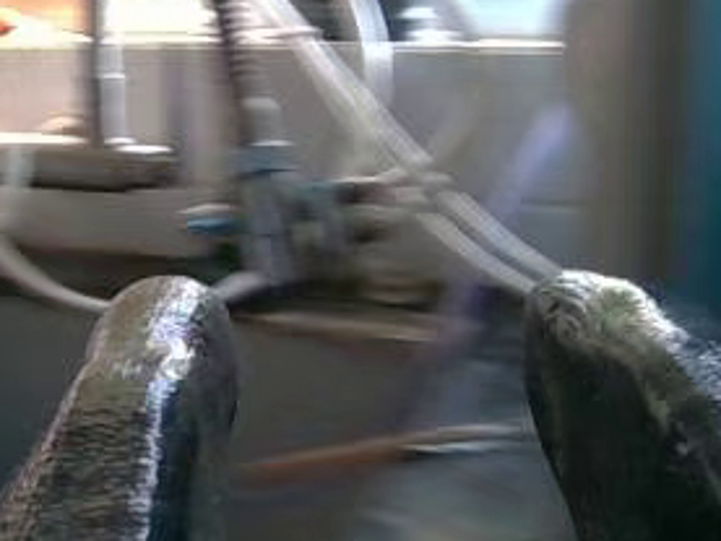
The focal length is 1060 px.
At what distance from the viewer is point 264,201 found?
37.7cm

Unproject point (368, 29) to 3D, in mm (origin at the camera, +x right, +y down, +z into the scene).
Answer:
(3, -124, 534)

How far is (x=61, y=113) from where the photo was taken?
0.570 m

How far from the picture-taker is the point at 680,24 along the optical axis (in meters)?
0.219

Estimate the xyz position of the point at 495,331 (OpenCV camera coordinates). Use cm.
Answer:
(5.9, 2.7, 47.1)

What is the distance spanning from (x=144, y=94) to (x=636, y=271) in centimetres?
37.2

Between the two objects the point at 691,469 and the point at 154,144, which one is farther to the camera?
the point at 154,144

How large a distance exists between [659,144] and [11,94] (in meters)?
0.443

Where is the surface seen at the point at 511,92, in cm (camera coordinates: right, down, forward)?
(7.4, -8.9, 52.1)

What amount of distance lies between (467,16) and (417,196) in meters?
0.170

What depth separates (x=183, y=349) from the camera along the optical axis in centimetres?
8.2

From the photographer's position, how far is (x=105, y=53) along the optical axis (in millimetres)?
539

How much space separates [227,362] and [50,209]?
50.8 cm

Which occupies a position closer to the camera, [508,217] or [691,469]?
[691,469]

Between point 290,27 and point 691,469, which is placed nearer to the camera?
point 691,469

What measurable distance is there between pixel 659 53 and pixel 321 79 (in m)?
0.274

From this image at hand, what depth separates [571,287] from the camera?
97 mm

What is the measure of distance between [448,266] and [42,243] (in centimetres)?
24.3

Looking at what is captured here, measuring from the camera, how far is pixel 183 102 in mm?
547

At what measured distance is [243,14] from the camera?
380 mm

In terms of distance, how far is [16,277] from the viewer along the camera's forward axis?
53.6 centimetres
